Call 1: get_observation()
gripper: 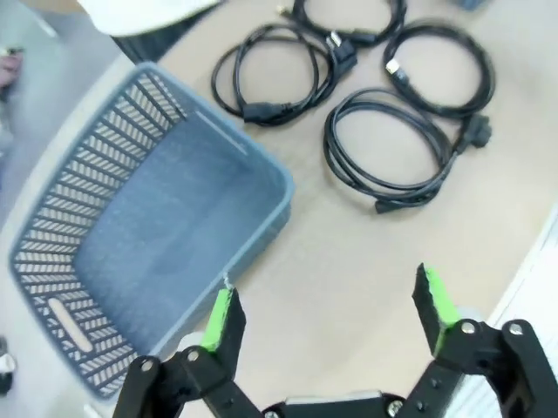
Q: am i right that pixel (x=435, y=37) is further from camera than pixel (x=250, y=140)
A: Yes
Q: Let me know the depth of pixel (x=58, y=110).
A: Roughly 155.6 centimetres
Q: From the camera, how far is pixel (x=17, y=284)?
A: Roughly 27.4 centimetres
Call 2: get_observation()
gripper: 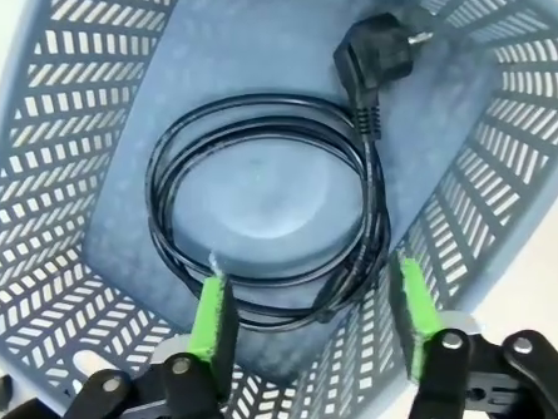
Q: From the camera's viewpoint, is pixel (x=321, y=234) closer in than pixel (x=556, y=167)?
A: No
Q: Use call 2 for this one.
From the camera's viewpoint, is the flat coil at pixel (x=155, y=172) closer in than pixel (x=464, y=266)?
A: No
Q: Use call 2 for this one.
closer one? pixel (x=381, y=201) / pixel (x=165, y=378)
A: Pixel (x=165, y=378)
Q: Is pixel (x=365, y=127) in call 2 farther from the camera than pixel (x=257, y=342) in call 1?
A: No
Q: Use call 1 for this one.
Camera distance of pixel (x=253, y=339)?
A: Roughly 35.9 centimetres
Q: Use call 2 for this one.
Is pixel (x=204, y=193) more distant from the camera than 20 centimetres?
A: Yes
